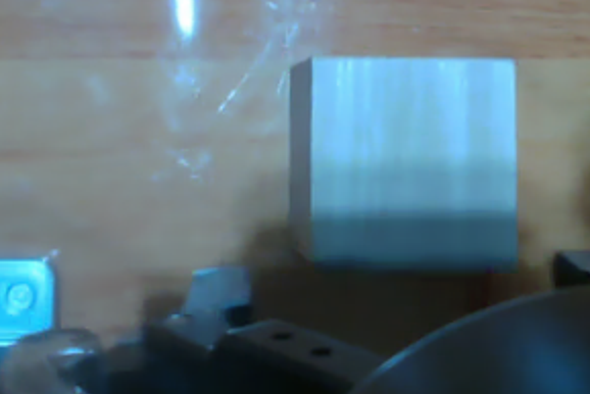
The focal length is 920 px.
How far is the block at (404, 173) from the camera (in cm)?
26.1
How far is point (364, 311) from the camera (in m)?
0.317
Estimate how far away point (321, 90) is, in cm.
26.3
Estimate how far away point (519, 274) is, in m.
0.319
